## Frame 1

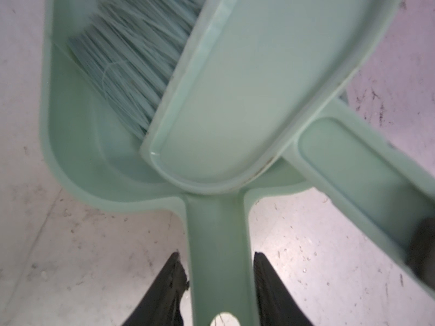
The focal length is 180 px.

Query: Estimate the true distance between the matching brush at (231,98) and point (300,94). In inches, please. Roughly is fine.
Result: 1 in.
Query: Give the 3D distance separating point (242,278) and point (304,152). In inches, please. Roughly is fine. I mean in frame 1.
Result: 2 in.
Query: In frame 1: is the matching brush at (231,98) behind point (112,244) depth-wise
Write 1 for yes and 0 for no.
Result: 0
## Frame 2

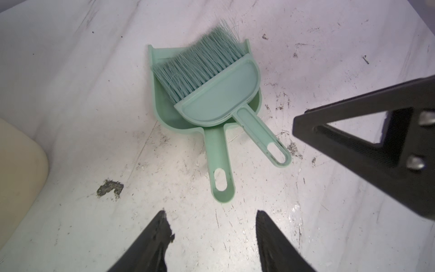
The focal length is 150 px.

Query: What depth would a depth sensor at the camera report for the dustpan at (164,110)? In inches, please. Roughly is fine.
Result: 8 in.
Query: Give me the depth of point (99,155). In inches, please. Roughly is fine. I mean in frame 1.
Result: 4 in.
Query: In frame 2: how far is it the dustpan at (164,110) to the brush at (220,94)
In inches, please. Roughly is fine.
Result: 3 in.
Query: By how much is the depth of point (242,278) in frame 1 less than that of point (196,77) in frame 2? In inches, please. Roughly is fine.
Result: 5 in.
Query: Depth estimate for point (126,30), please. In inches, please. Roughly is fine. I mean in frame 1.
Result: 3 in.
